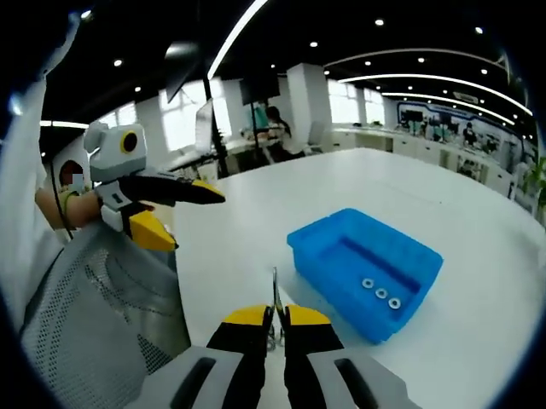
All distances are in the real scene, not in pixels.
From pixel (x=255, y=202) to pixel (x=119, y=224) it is 0.35m.
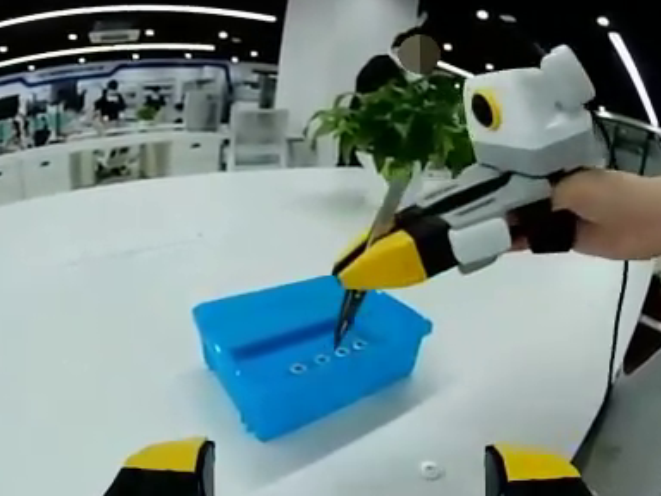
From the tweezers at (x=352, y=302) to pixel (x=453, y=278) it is 0.34m.
